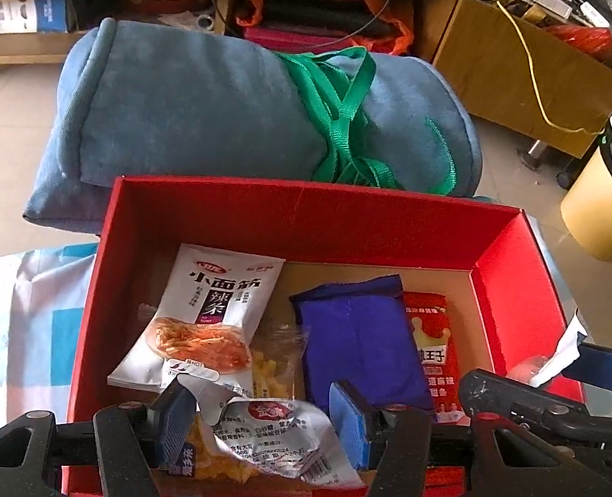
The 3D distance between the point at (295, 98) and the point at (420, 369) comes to 219 mm.
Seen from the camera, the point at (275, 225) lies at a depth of 275 mm.
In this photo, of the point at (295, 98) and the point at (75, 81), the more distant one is the point at (295, 98).
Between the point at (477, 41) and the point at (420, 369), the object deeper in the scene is the point at (477, 41).
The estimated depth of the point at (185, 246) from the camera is 276 mm.
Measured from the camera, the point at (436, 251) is 311 mm away.
